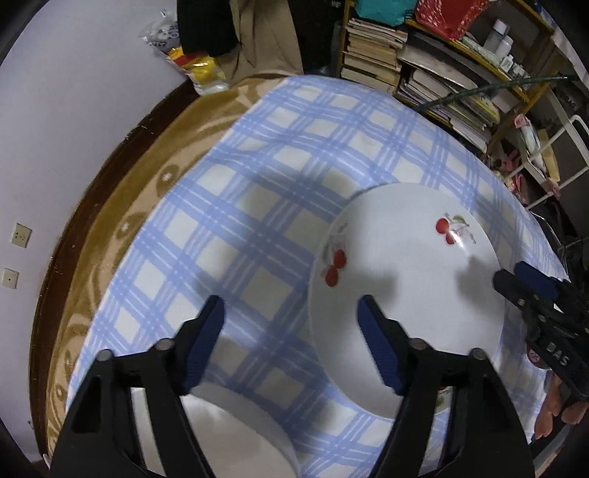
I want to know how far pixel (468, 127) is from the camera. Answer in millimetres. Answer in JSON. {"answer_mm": 588}
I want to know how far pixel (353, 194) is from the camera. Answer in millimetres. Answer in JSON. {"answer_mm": 188}
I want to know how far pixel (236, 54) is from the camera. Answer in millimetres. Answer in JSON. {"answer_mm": 576}
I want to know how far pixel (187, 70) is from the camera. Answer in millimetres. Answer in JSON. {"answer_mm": 603}
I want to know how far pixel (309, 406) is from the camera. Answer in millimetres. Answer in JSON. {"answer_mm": 137}
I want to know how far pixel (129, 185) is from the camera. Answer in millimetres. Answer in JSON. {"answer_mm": 281}
